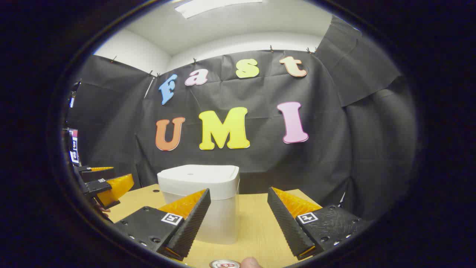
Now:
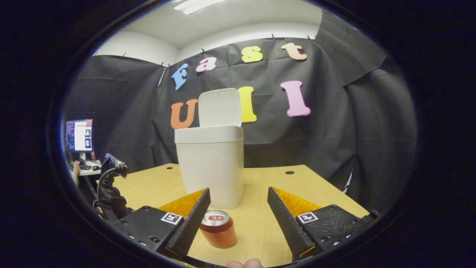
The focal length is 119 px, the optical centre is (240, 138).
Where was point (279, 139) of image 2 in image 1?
[274, 166]
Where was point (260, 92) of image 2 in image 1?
[255, 115]
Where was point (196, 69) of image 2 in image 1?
[185, 82]
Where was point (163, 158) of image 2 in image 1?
[148, 178]
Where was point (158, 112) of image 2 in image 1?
[143, 128]
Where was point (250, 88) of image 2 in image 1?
[244, 110]
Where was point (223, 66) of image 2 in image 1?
[215, 80]
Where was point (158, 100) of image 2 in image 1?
[144, 114]
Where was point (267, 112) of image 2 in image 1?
[261, 137]
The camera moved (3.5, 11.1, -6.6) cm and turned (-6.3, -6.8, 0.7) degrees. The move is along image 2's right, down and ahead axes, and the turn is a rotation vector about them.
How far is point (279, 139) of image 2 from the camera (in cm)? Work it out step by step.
Same point in image 1: (274, 166)
Lens distortion: too large to triangulate
Depth by eye ≈ 74.1 cm
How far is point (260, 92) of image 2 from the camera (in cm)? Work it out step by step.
Same point in image 1: (255, 115)
Lens distortion: too large to triangulate
Depth by eye ≈ 77.8 cm
